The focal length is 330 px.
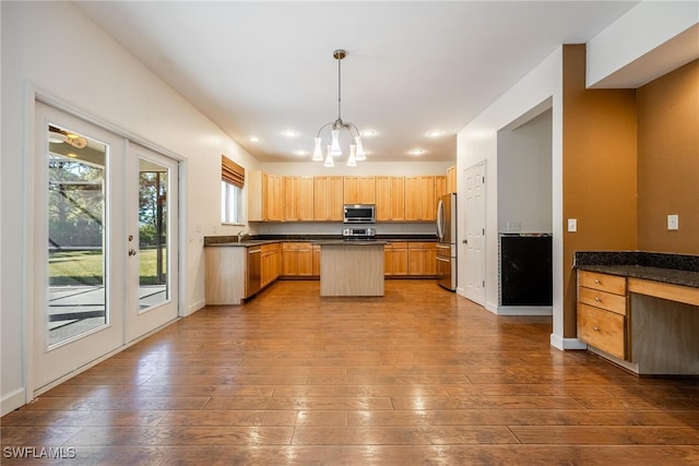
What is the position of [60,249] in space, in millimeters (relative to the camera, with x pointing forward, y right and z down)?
(2434, -2113, 120)

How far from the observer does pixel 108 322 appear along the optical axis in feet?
9.41

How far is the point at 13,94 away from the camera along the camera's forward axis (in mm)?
1967

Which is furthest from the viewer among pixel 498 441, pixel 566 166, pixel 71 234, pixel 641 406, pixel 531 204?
pixel 531 204

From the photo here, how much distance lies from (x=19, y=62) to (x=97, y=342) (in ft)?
6.71

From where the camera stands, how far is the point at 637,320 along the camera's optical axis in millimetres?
2426

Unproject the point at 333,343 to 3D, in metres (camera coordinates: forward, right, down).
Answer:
(3.17, -0.15, 1.05)

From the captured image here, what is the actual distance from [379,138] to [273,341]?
409cm

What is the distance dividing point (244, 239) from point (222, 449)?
5.36 meters

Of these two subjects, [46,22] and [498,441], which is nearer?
[498,441]

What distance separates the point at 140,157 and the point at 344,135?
3494 millimetres

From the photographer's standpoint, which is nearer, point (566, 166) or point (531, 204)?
point (566, 166)

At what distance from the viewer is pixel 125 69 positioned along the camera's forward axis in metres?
3.00

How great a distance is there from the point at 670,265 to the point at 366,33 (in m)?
3.10

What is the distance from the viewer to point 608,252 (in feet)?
9.71

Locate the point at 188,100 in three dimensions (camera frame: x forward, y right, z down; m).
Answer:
(4.22, -2.04, -1.68)

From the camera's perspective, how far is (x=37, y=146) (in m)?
2.17

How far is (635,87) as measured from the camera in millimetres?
2963

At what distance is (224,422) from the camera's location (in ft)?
6.01

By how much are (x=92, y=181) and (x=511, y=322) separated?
443 centimetres

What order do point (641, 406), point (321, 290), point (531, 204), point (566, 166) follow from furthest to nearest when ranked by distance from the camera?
point (321, 290) > point (531, 204) > point (566, 166) > point (641, 406)

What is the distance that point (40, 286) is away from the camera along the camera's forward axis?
2189 millimetres
